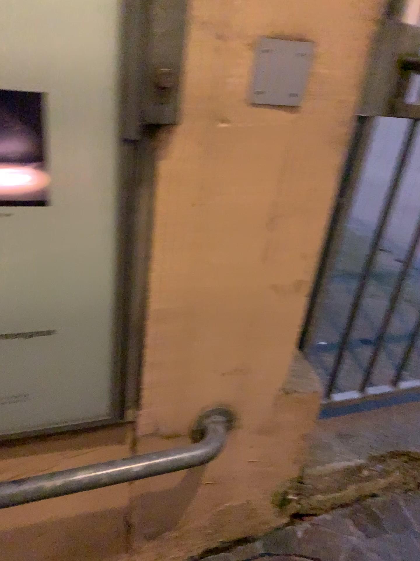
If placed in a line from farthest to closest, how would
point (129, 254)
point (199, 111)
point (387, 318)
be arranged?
point (387, 318) > point (129, 254) > point (199, 111)

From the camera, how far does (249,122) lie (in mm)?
708

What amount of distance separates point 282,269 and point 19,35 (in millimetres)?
553

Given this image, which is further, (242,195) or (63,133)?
(242,195)

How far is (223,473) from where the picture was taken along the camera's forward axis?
1.12 metres

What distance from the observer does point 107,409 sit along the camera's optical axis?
89cm

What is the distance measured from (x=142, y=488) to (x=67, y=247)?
2.05 feet

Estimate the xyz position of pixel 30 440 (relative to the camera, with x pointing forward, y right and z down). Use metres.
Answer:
(0.88, -0.34, 0.31)

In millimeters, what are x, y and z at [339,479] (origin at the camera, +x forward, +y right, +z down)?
(1345, 375, 592)

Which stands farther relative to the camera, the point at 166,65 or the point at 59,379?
the point at 59,379

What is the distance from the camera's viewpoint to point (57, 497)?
3.18 feet

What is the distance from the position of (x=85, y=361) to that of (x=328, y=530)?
3.09 ft

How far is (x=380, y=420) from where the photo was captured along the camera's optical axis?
145 cm

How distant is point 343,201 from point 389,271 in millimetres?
1502

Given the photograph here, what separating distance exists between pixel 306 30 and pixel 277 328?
53cm

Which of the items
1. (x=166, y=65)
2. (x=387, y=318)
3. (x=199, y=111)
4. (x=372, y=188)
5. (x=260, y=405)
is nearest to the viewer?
(x=166, y=65)

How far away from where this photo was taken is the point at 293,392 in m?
1.08

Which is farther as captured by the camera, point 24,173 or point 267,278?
point 267,278

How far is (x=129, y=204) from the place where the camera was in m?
0.72

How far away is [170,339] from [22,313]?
266mm

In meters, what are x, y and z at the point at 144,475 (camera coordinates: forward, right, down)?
(0.92, -0.13, 0.40)

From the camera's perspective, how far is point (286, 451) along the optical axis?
3.83 feet

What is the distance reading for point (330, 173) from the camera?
0.80 metres
